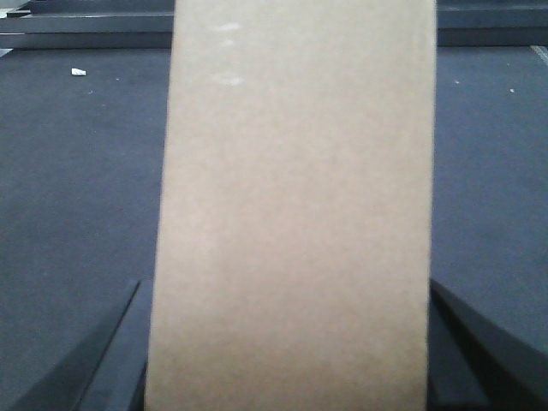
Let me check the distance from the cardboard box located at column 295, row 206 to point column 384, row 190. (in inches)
approx 0.7 inches

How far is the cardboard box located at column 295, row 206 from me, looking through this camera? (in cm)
Around 7.9 centimeters.

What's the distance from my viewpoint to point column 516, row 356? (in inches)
I'd say 2.9 inches.

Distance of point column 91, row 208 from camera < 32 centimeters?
No

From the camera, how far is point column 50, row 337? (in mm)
The camera is 439 millimeters from point column 50, row 337.

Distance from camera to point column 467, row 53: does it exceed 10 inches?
Yes

